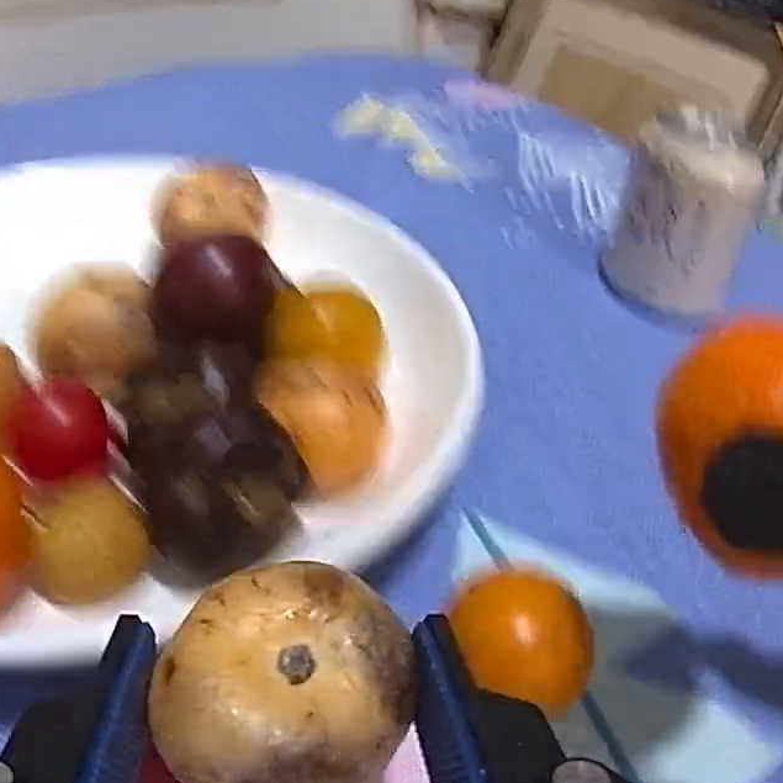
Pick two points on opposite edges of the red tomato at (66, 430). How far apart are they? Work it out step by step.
Actual size: about 2.6 cm
Edge pixels: (11, 430), (111, 430)
Size in the image = 111 - 11 = 100 px
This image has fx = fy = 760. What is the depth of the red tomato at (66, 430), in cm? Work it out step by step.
Distance from the camera = focal length * actual size / size in the image = 760 * 2.6 / 100 = 19.8 cm
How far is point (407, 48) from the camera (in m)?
1.412
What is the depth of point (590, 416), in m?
0.261
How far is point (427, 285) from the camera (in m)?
0.257
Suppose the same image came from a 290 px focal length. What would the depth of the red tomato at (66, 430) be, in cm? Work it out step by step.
Distance from the camera = focal length * actual size / size in the image = 290 * 2.6 / 100 = 7.5 cm
